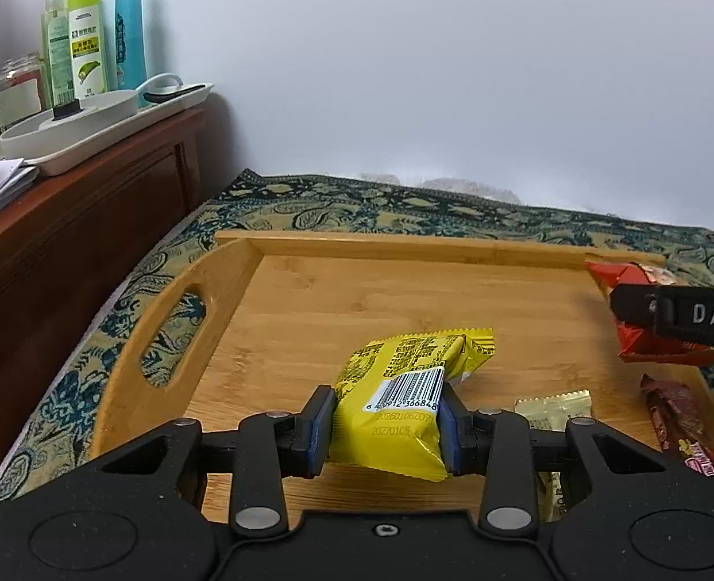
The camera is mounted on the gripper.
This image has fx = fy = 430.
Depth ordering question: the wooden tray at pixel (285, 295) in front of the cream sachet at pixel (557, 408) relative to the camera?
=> no
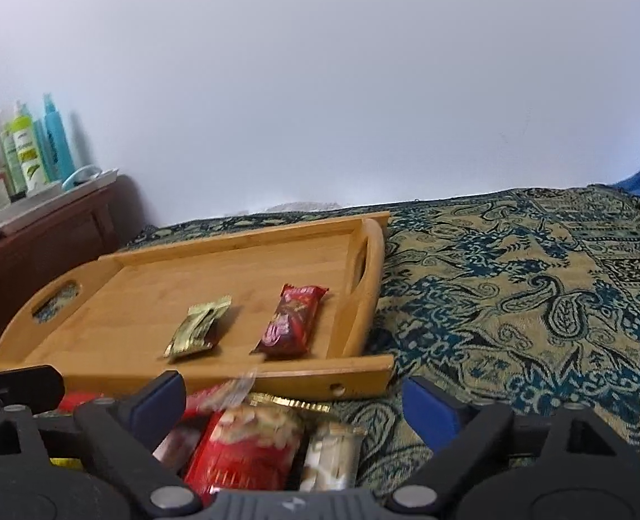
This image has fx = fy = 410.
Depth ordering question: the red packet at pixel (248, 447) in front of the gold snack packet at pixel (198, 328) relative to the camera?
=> yes
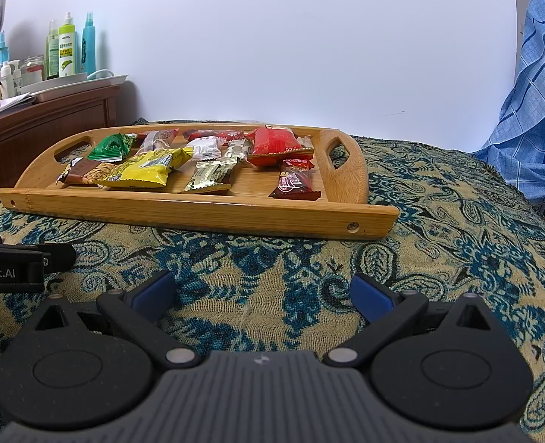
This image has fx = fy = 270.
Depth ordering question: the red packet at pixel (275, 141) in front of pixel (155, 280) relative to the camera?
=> no
